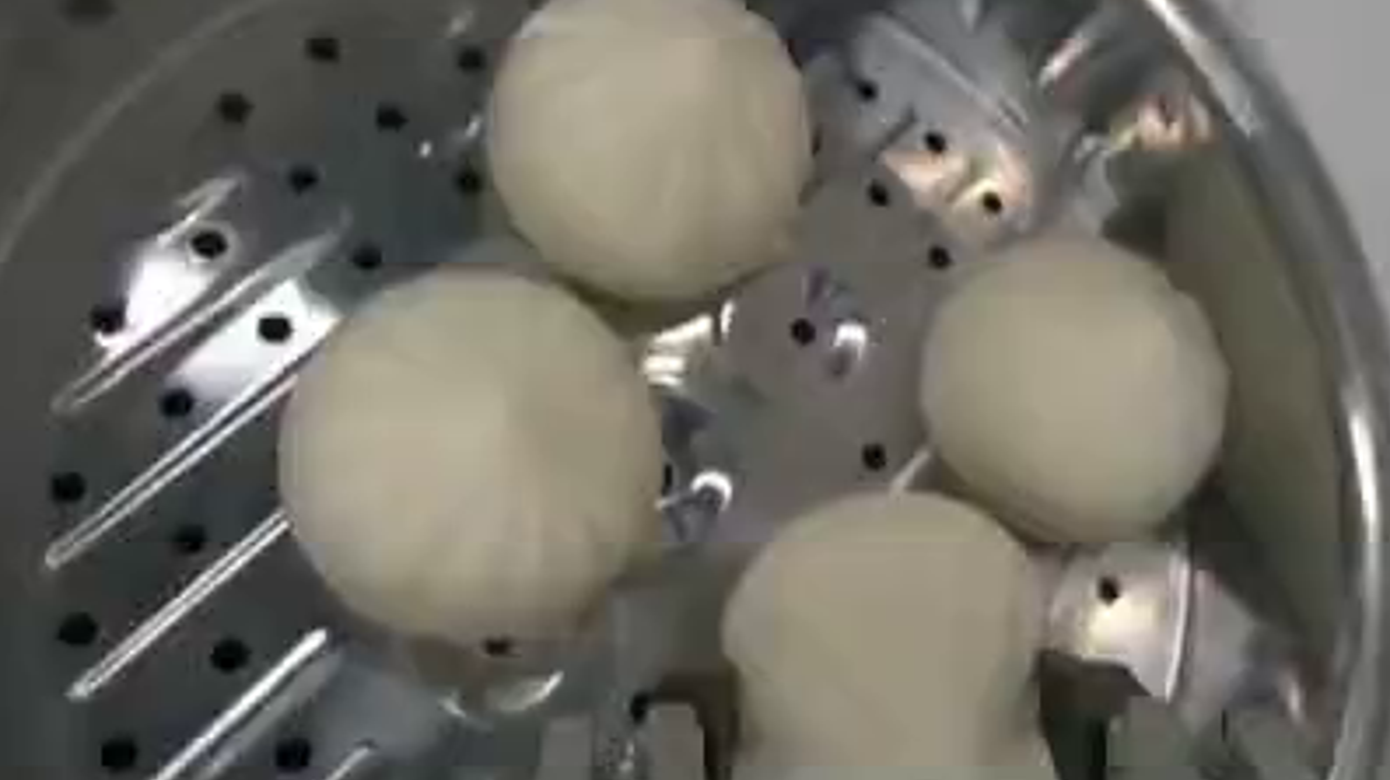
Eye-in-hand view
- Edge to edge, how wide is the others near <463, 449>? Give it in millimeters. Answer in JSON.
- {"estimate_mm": 71}
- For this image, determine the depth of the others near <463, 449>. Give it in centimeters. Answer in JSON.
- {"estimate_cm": 20.9}
